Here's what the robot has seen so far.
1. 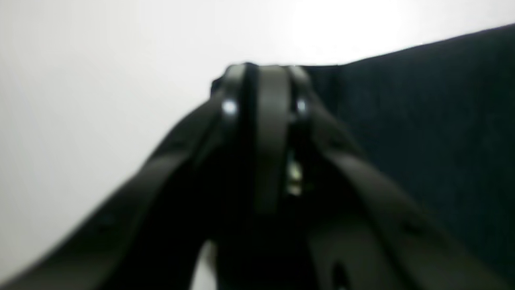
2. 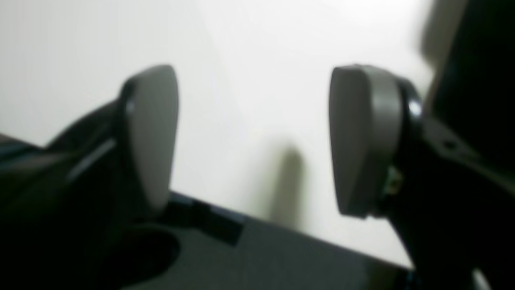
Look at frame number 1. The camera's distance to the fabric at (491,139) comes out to 4.9 in.
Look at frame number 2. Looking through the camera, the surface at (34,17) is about 6.3 in away.
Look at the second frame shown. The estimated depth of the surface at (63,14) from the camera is 6.2 in.
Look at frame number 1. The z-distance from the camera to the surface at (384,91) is 5.5 in.
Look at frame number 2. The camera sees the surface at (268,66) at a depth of 5.8 in.
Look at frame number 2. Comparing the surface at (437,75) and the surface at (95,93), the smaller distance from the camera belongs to the surface at (437,75).
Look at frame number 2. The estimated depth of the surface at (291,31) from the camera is 5.8 in.
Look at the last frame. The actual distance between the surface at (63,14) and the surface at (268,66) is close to 3.8 in.
